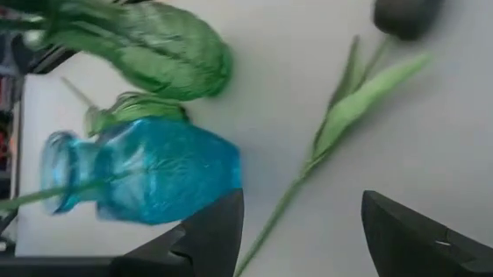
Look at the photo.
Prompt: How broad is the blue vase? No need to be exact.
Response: 62 millimetres

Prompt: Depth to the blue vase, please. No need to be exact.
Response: 171 millimetres

